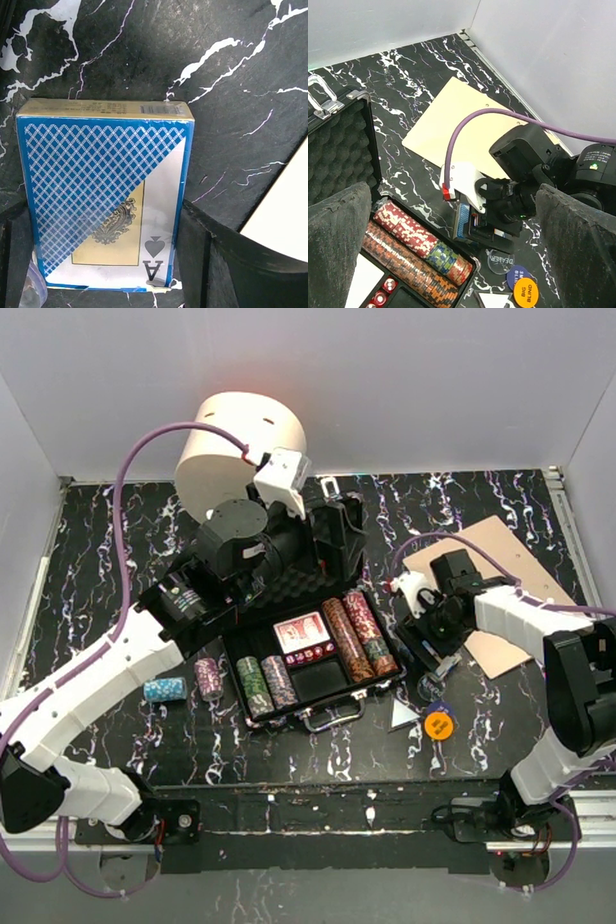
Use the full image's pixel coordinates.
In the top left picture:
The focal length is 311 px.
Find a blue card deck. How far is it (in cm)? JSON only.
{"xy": [102, 186], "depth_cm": 12.3}
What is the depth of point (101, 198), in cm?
12.6
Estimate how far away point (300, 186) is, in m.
0.14
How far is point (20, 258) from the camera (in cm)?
11.9
